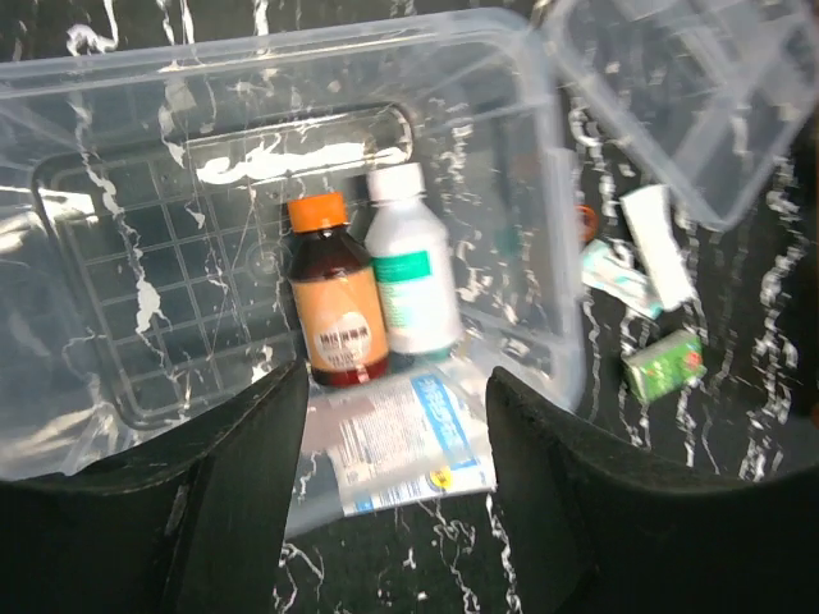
> width check, the white bottle at pixel (407, 239) vs 20 mm: is it wider
(Y/N)
Y.
> how long is the small orange cap at pixel (320, 211) actually, not in the image
I need it in millimeters.
27
> Verify: width of the small orange cap at pixel (320, 211) > 30 mm? (Y/N)
N.
> Could you estimate how far the white bottle at pixel (407, 239) is from the camera? I need it in millimeters.
258
